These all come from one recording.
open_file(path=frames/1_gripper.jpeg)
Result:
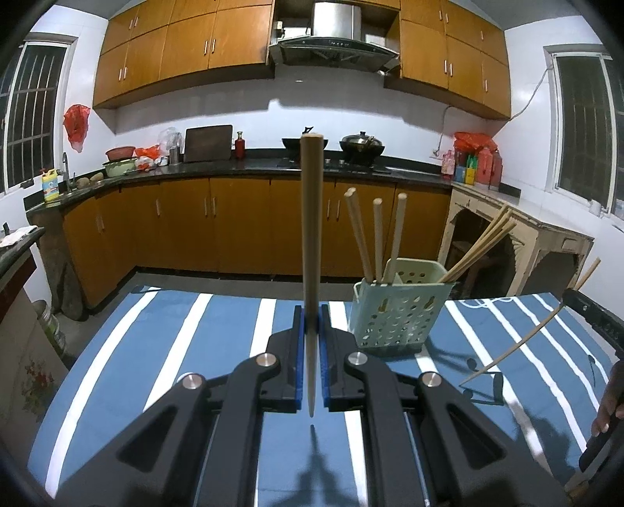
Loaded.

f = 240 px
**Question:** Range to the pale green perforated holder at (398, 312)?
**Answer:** Its depth is about 1.0 feet.

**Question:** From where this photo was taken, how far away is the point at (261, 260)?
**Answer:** The point at (261, 260) sits about 5.2 feet away.

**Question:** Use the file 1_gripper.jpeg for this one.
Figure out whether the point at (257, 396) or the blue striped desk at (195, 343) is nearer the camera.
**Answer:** The point at (257, 396), it seems.

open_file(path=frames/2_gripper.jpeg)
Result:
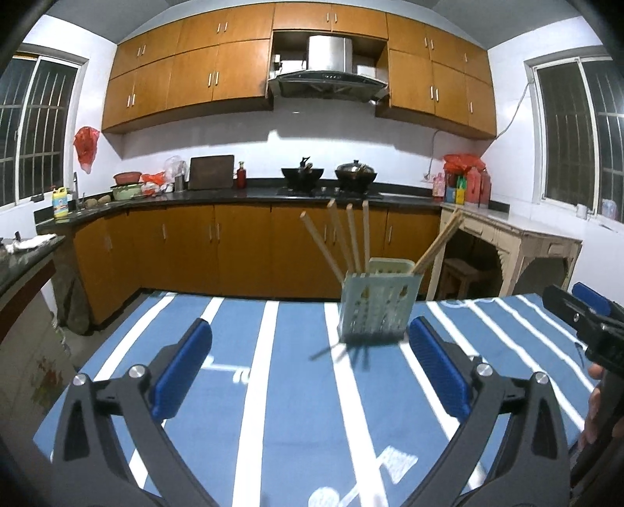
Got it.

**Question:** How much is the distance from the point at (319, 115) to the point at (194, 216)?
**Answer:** About 4.3 feet, straight-line.

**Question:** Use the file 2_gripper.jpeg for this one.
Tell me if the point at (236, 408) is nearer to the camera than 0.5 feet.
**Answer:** nope

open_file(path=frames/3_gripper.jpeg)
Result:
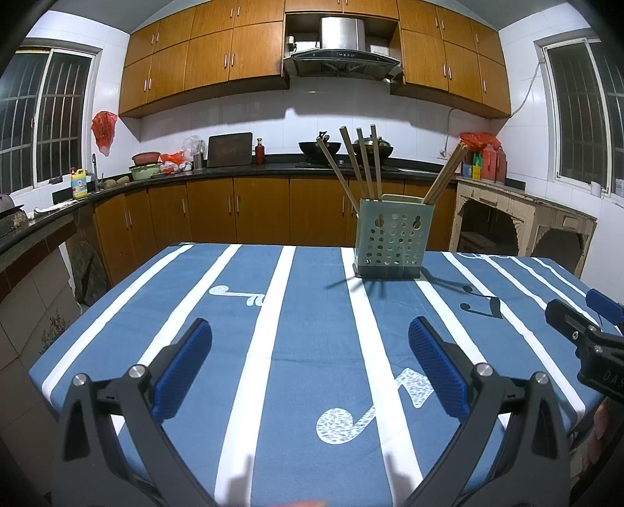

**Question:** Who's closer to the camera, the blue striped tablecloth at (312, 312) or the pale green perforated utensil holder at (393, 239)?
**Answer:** The blue striped tablecloth, by the look of it.

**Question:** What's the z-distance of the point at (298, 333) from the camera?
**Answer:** Roughly 0.9 feet.

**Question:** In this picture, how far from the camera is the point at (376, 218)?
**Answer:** About 1.3 feet from the camera.

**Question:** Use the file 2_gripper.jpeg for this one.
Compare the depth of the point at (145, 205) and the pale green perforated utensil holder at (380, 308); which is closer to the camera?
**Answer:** The pale green perforated utensil holder at (380, 308) is closest.

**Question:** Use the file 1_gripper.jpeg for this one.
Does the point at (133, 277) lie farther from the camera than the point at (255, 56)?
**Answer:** yep

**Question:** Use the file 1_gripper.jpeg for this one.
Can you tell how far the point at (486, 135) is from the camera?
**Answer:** About 5.2 feet from the camera.

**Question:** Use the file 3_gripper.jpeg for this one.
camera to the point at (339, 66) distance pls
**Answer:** The point at (339, 66) sits about 4.7 feet away.

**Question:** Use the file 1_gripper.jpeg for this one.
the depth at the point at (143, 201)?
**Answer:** Looks like 4.4 feet.

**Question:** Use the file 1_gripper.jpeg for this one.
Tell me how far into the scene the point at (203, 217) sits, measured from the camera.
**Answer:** The depth is 4.7 feet.

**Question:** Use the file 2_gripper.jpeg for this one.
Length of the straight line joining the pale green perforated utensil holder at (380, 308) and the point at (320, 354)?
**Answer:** Best guess: 0.4 feet.

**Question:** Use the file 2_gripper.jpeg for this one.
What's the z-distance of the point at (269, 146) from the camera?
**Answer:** Roughly 6.2 feet.

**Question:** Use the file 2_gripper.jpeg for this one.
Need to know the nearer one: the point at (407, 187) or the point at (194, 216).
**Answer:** Going with the point at (194, 216).

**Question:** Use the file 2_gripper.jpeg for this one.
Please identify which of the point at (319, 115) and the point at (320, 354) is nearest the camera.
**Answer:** It looks like the point at (320, 354) is nearer.

